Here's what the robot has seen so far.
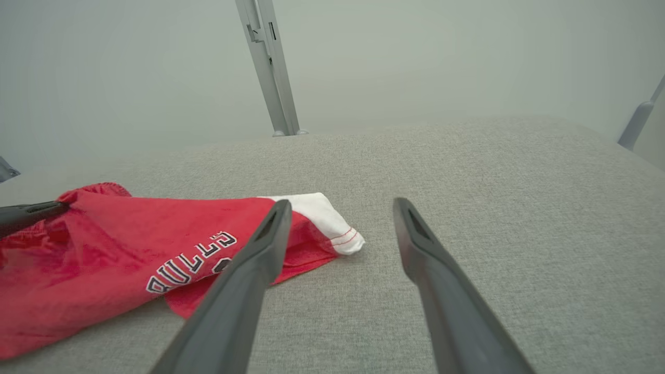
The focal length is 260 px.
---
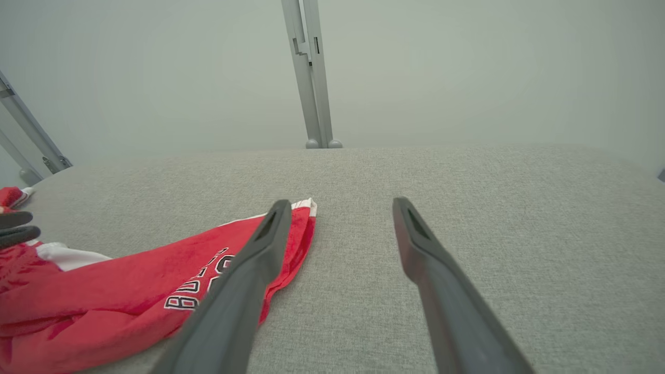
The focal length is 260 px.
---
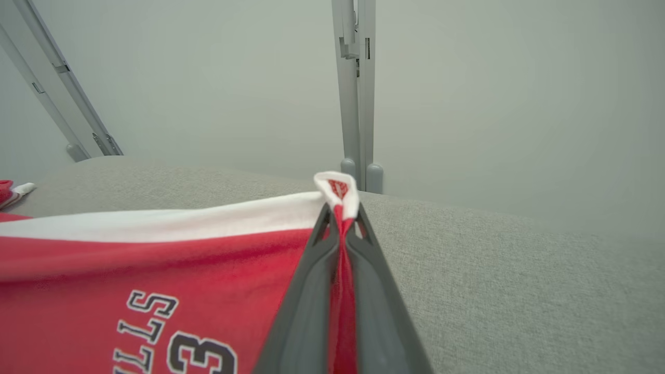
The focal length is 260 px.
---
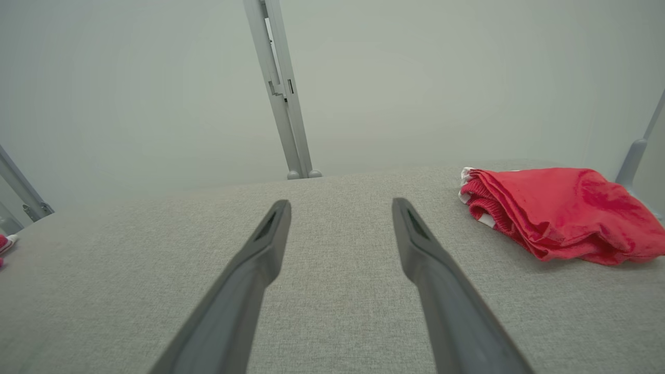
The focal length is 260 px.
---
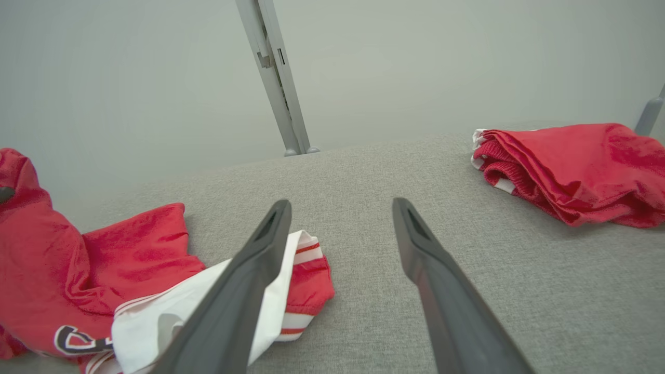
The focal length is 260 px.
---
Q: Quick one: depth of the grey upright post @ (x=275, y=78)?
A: approx. 25.2 inches
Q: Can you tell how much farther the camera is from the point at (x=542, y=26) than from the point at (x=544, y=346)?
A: approx. 15.2 inches
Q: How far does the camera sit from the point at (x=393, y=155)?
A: approx. 14.7 inches
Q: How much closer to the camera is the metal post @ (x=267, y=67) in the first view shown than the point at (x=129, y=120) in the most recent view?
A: 3.8 inches
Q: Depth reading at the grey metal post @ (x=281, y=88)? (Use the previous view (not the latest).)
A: approx. 26.2 inches
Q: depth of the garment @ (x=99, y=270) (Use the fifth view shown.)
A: approx. 9.9 inches
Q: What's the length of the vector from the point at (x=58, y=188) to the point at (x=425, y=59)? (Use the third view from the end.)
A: approx. 25.3 inches
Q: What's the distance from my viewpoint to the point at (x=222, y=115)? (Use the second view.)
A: approx. 29.3 inches
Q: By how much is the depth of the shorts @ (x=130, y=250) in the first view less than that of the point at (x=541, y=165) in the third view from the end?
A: 10.4 inches
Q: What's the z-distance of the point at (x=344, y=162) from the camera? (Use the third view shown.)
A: approx. 24.9 inches
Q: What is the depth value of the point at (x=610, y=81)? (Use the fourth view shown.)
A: approx. 23.2 inches
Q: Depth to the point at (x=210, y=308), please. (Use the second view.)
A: approx. 2.4 inches
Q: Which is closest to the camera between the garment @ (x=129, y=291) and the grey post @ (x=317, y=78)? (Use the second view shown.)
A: the garment
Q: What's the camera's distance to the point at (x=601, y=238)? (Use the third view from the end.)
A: approx. 9.3 inches
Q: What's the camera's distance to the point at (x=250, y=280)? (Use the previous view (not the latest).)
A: approx. 2.9 inches
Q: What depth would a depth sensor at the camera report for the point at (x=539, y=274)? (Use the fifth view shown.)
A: approx. 7.4 inches
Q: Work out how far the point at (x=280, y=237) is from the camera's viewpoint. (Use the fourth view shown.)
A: approx. 3.7 inches
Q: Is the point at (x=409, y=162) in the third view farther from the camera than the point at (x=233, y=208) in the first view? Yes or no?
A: yes
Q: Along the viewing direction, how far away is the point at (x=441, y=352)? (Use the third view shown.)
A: approx. 6.5 inches
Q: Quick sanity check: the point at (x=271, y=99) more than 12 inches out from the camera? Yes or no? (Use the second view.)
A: yes
